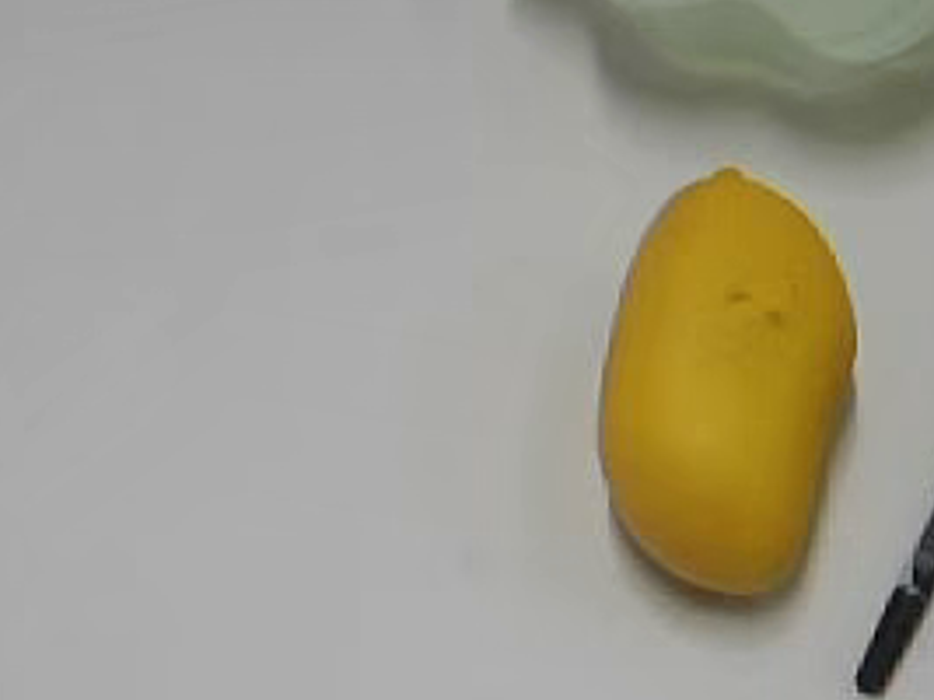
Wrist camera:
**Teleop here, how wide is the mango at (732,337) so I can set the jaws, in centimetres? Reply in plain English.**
Measured across, the mango at (732,337) comes to 6.2 cm.

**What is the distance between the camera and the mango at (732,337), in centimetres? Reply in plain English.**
In this image, the depth of the mango at (732,337) is roughly 43.1 cm.

